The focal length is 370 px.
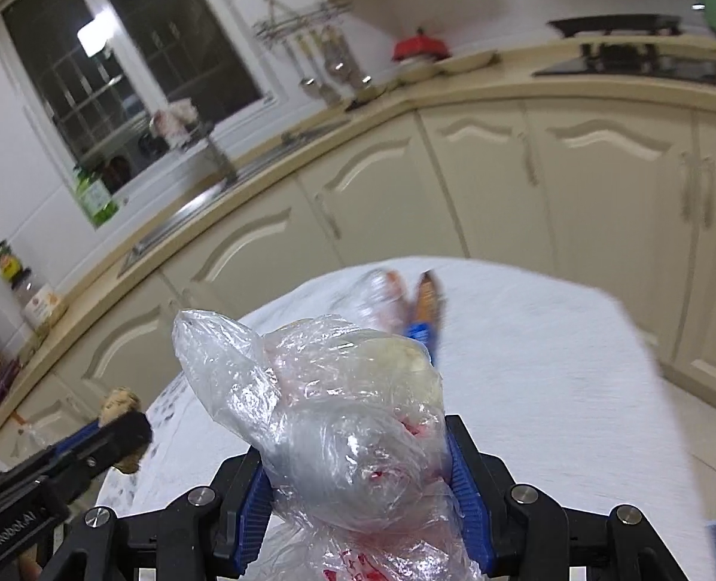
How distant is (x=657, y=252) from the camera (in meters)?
0.597

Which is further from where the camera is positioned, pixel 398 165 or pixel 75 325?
pixel 398 165

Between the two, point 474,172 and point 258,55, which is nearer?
point 474,172

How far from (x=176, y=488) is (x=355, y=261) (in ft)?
2.765

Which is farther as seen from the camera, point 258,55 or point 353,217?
point 258,55

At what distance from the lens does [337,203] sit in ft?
3.223

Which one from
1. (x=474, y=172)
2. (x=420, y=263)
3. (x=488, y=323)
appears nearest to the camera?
(x=488, y=323)

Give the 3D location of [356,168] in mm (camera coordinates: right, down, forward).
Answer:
(-5, -335, 977)

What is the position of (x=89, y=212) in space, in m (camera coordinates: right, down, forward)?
(-1.015, -0.327, 1.115)

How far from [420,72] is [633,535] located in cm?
161.4

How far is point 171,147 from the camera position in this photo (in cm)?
126.8

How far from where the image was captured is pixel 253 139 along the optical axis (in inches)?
53.48

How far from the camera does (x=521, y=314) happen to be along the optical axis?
0.892ft

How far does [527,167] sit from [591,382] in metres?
0.754

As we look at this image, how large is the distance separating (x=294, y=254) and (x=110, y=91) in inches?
43.28

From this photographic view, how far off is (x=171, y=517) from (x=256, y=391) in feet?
0.158

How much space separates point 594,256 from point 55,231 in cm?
177.5

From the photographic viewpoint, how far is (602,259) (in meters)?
0.760

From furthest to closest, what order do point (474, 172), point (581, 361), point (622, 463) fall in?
1. point (474, 172)
2. point (581, 361)
3. point (622, 463)

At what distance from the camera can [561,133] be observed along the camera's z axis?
65.4cm

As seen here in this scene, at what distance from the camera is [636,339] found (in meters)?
0.191

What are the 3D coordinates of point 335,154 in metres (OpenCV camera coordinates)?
(-0.058, -0.364, 0.939)

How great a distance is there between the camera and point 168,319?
2.799 feet
